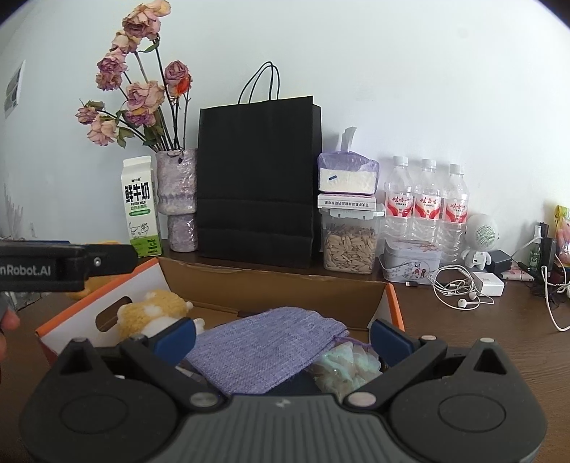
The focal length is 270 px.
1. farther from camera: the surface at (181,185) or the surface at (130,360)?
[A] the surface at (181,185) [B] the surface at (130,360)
A
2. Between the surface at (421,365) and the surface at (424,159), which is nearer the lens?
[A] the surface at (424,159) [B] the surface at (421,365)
B
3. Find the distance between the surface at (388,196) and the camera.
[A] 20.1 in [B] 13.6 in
A
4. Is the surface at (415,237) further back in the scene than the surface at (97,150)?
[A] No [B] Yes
A
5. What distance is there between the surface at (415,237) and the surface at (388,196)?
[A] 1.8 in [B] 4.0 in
B
